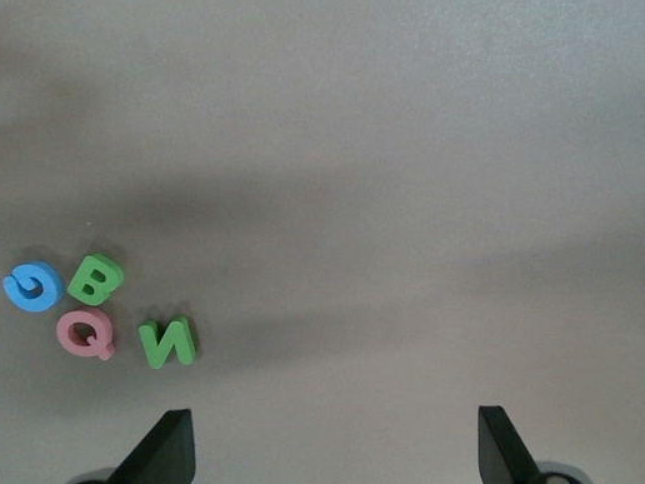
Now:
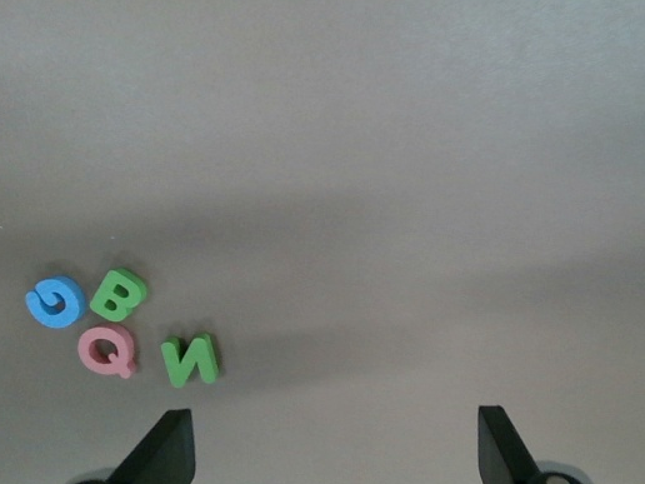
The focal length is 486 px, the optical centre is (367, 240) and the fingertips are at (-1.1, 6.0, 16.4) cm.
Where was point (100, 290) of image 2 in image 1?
[77, 275]
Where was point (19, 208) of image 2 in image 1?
out of view
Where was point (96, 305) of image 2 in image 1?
[74, 290]
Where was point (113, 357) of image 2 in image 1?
[91, 339]
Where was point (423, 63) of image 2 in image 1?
[392, 54]
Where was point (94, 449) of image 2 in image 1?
[75, 428]
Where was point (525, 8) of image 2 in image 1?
[493, 0]
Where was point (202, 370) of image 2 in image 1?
[180, 352]
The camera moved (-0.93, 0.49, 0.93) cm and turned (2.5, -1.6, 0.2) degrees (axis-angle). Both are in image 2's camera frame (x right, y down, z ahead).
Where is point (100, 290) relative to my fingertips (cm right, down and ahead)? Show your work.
Match in image 1: (77, 275)
Lens distortion: small
Without the rotation = (77, 275) rotated by (-2.5, 1.6, -0.2) degrees = (94, 297)
Disparity in y = 297 - 290 = 7 px, too small to triangulate
Estimated depth: about 29.3 cm
Right of the camera: about -16.3 cm
Down from the camera: about 3.0 cm
From the fingertips = (right, down, depth) - fingertips = (-16.3, 3.0, 29.3) - (-1.1, 6.0, 16.4) = (-15.2, -3.0, 12.9) cm
Is that point where the fingertips would close? no
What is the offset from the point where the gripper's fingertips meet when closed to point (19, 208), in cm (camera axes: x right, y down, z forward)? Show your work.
Match in image 1: out of view, so can't triangulate
Estimated depth: about 29.0 cm
Right of the camera: about -21.1 cm
Down from the camera: about -2.0 cm
From the fingertips = (right, down, depth) - fingertips = (-21.1, -2.0, 29.0) - (-1.1, 6.0, 16.4) = (-20.0, -8.0, 12.6) cm
Is that point where the fingertips would close? no
